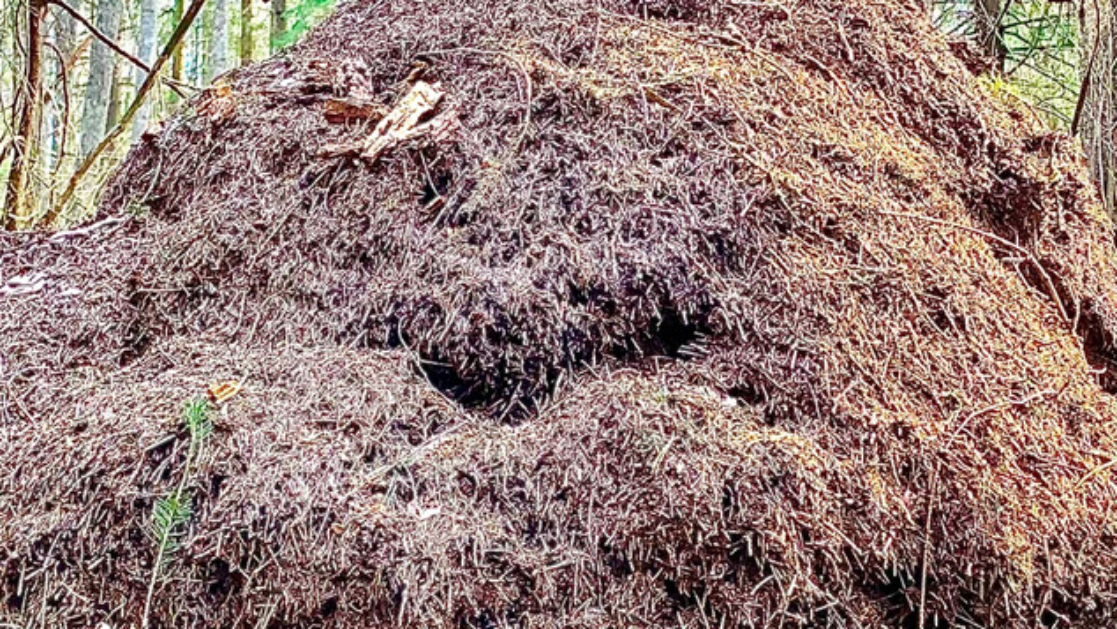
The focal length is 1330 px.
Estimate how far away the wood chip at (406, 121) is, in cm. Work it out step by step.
Edges: (432, 83), (367, 162)
Physical size ≈ 23.3 cm
Size in the image = √((432 − 367)² + (162 − 83)²) = 102 px
Distance = focal length × physical size ÷ size in the image = 1330 × 23.3 ÷ 102 = 303.8 cm
